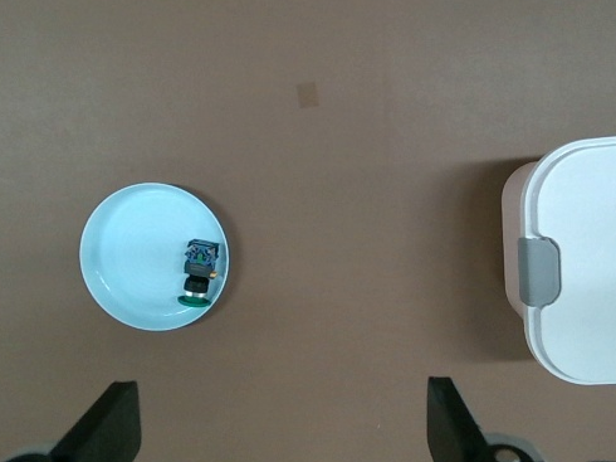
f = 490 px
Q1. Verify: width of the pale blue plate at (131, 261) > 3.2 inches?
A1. Yes

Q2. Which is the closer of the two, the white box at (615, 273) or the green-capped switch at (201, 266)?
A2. Of the white box at (615, 273) and the green-capped switch at (201, 266), the one in front from the camera's view is the white box.

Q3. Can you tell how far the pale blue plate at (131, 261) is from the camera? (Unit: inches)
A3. The pale blue plate at (131, 261) appears at a camera distance of 24 inches.

